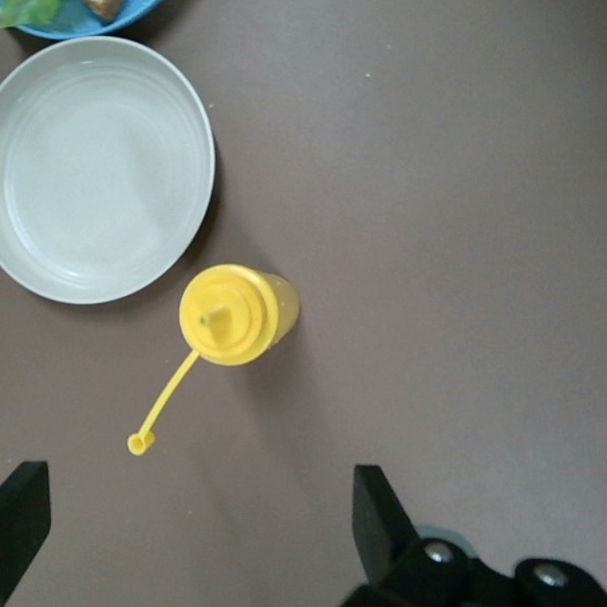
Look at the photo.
Q: Would the test x < width / 2 evaluate to true for the blue plate @ [74, 20]?
a: yes
b: no
A: a
Q: Suppose someone pokes the blue plate @ [74, 20] so it slides right in the picture; does it go toward the centre or away from the centre of the frame?
a: toward the centre
b: away from the centre
A: a
